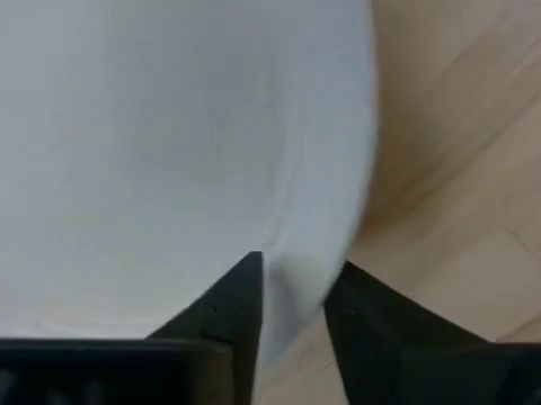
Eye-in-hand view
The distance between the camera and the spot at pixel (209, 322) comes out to 63 mm.
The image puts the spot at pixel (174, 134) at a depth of 112 mm.
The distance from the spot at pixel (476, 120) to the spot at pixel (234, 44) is 68 mm.
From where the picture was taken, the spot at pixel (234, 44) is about 99 mm away.
